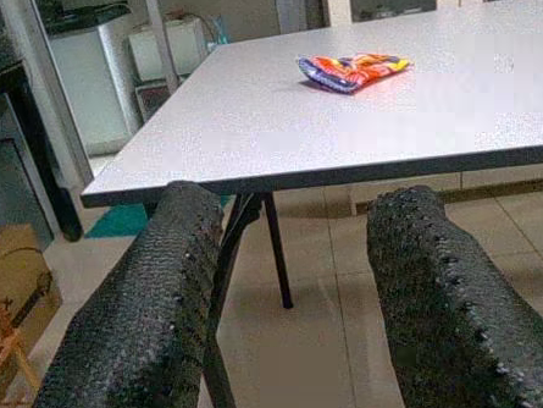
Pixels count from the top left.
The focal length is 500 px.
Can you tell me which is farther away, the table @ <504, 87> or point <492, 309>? Probably the table @ <504, 87>.
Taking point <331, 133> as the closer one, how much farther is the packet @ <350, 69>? By about 11.8 cm.
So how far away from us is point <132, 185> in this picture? Estimated at 48.4 cm.
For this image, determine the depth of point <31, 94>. About 148.8 cm.
